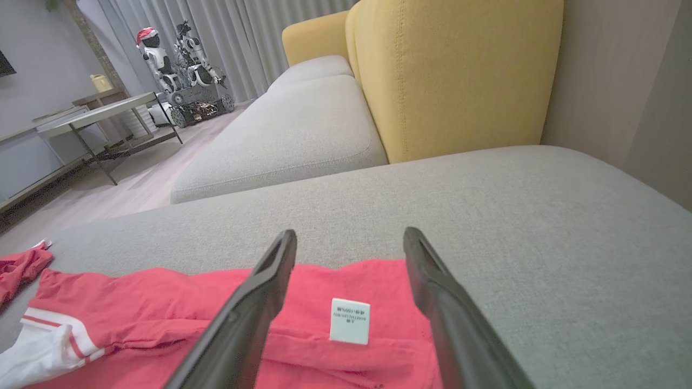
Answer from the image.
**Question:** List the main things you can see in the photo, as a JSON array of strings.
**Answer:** ["gripper fingers", "sofa", "red and white fabric", "white label", "table", "robots", "red and white hat", "curtain", "wall", "floor"]

**Question:** open gripper how much for the label near (348, 321)?
**Answer:** Roughly 0.026 meters.

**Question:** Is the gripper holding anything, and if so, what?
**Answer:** Nothing; its fingers are open.

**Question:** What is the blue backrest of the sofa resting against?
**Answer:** The sofa's backrest is yellow, not blue, and it stands in front of a wall.

